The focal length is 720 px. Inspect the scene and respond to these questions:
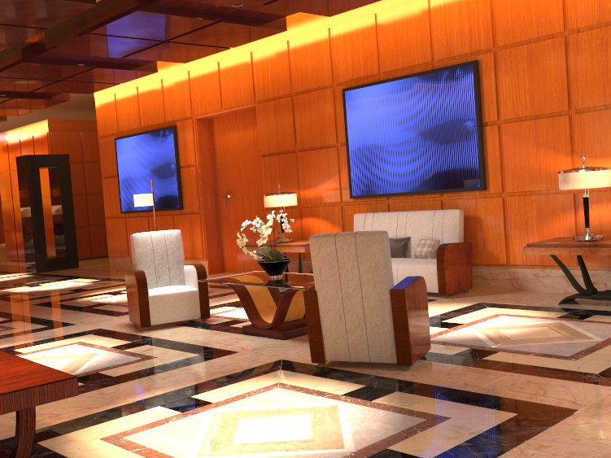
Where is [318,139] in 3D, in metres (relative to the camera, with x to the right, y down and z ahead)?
(0.18, -1.24, 9.99)

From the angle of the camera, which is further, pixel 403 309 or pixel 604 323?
pixel 604 323

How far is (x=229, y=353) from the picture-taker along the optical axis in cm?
583

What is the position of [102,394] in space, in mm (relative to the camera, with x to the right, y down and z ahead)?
(-1364, 1118, 4791)

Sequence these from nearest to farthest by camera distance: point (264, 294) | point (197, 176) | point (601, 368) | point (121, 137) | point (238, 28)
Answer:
point (601, 368) → point (264, 294) → point (238, 28) → point (197, 176) → point (121, 137)

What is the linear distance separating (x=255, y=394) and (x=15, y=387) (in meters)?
1.88

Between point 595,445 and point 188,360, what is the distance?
321 cm

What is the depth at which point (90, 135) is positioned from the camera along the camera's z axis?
18.0 metres

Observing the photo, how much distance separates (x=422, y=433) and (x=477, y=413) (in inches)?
16.7

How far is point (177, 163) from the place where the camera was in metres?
12.3

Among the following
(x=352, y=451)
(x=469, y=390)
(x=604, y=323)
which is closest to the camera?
(x=352, y=451)

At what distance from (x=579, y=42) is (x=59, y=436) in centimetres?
613

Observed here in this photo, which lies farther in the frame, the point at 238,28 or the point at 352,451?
the point at 238,28

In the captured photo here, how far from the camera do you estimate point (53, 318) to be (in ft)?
27.6

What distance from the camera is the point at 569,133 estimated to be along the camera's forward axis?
7526mm

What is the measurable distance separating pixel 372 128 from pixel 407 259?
186 cm

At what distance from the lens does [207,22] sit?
26.9ft

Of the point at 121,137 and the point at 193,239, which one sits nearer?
the point at 193,239

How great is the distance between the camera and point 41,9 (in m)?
7.07

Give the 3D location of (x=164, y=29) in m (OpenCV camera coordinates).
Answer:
(-1.65, -2.33, 8.35)

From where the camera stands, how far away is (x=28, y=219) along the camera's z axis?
1493 cm

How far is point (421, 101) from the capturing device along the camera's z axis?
8.69 meters

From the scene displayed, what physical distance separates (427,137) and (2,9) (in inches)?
192
